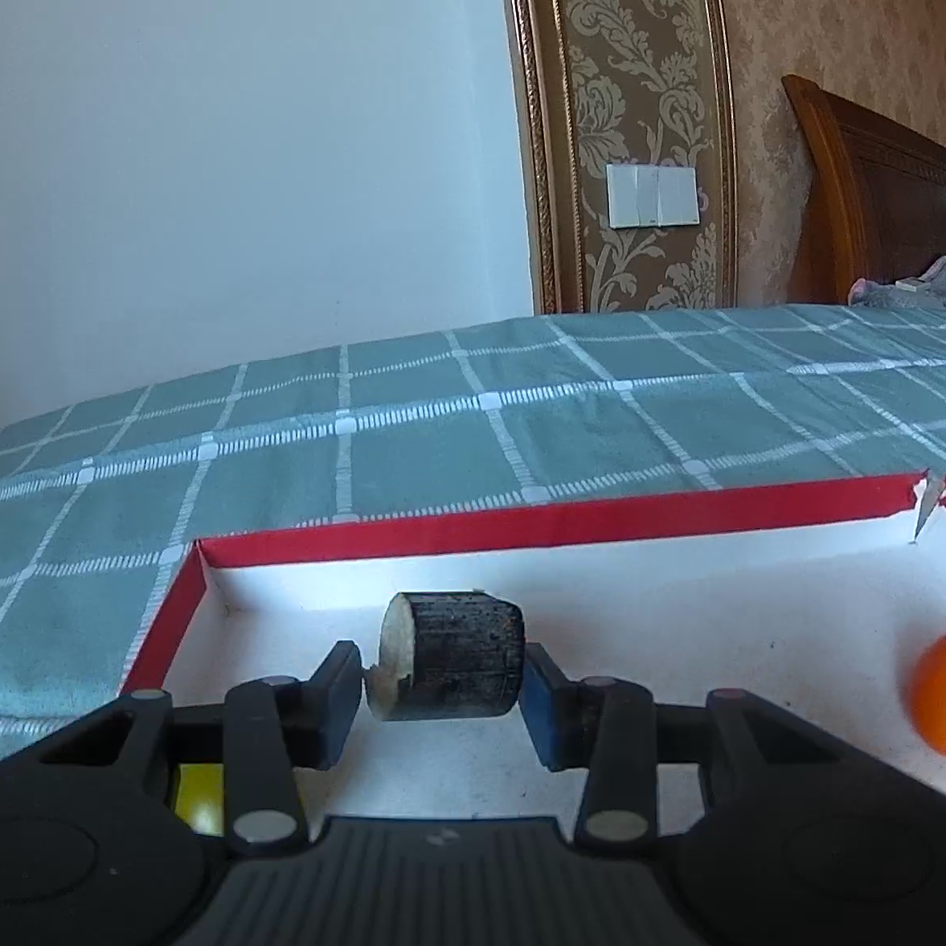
Edge to edge, the dark sugarcane chunk at (452, 651) spans 3.5 cm.
Looking at the box at (809, 596) and the dark sugarcane chunk at (452, 651), the camera sits closer to the dark sugarcane chunk.
